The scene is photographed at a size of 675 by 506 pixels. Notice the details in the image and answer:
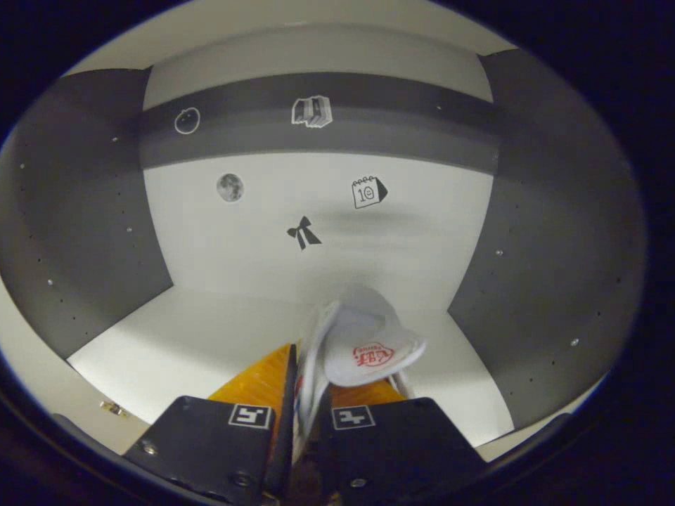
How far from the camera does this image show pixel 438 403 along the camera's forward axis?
157 millimetres

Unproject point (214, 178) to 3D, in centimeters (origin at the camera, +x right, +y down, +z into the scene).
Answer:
(-14.9, -10.8, 23.5)

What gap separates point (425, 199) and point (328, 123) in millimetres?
145

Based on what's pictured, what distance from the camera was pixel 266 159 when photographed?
225 millimetres

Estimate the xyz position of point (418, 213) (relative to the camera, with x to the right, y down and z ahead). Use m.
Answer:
(0.097, -0.053, 0.254)

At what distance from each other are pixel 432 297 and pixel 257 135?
1.129ft

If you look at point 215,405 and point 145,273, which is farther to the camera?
point 145,273

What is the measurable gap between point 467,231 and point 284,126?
265 mm

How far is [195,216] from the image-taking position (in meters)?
0.26

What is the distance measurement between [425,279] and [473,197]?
0.470 feet

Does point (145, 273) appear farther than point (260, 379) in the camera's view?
Yes

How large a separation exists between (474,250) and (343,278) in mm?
193

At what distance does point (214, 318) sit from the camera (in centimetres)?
26.9

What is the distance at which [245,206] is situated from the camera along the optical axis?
0.26 meters

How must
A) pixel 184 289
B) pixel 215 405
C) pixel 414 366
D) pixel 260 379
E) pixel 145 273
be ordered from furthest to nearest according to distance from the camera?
pixel 184 289
pixel 145 273
pixel 414 366
pixel 260 379
pixel 215 405

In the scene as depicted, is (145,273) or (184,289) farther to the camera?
(184,289)

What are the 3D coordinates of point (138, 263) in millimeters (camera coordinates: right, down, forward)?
(-298, 17, 242)

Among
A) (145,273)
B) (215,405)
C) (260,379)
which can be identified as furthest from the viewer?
(145,273)

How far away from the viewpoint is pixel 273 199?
0.824 ft

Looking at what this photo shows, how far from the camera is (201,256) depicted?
0.972 feet

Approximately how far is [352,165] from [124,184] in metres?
0.31

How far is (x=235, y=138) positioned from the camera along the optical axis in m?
0.21

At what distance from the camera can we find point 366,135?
8.28 inches
